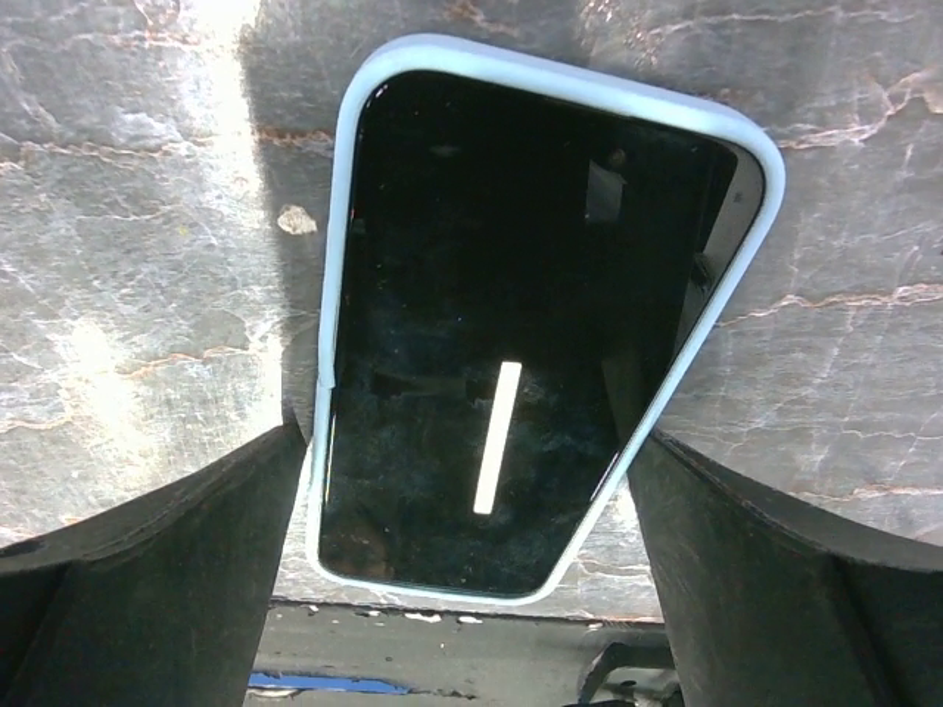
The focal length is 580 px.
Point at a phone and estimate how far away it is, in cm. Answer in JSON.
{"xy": [548, 227], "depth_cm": 10.5}
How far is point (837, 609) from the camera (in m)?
0.064
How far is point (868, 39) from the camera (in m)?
0.092
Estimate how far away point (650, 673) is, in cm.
22.4
